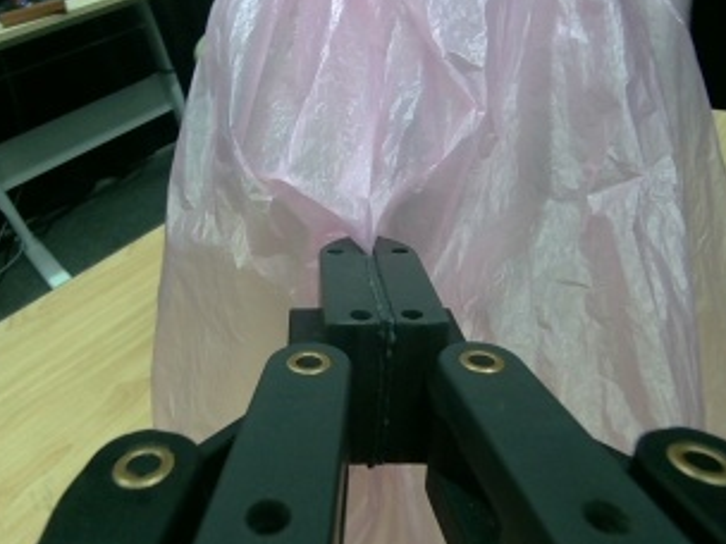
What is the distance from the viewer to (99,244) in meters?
1.764

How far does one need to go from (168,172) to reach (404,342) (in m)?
2.258

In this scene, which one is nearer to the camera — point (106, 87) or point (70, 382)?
point (70, 382)

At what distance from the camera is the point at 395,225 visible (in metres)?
0.134

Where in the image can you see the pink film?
(485, 141)

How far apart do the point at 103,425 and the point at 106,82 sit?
189.7cm

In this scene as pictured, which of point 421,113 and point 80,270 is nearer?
point 421,113

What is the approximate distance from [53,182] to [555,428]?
7.495ft

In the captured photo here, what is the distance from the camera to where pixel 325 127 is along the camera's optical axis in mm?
146

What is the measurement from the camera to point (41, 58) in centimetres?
166.0

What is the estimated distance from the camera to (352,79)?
150 millimetres

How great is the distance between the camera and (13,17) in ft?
4.225

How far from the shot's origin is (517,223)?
148 mm

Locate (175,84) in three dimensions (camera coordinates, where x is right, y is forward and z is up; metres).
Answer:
(-0.742, 1.993, 0.741)

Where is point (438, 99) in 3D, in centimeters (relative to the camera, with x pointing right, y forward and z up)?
(2.1, 14.8, 4.9)

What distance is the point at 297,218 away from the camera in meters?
0.136

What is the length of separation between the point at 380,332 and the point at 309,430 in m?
0.026
